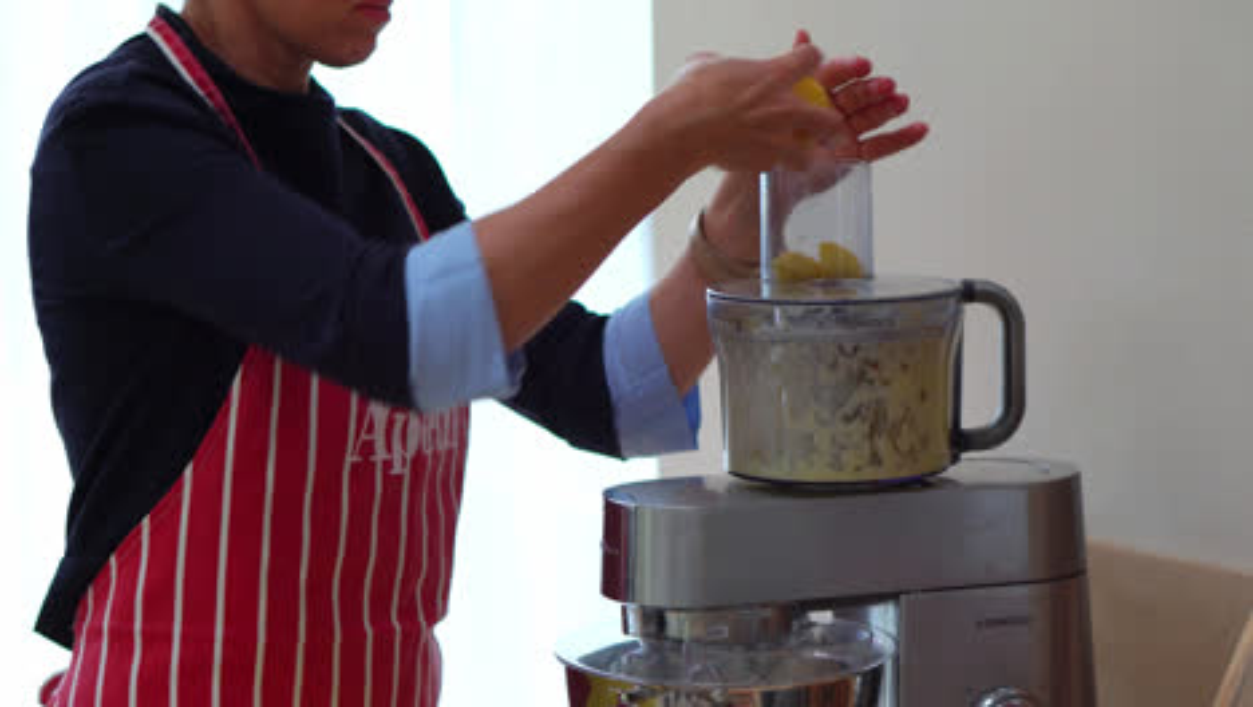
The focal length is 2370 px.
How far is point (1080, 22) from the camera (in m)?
2.157
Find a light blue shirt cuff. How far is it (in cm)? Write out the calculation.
Pixel: (453, 325)
Endpoints: (440, 234), (467, 400)
Span in pixels = √((467 − 440)² + (400 − 234)²) = 168 px
Actual span ≈ 12.0 cm
Distance from the camera = focal length × actual span / span in pixels = 2370 × 12.0 / 168 = 169.3 cm
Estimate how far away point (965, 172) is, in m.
2.298
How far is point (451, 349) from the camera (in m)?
1.694
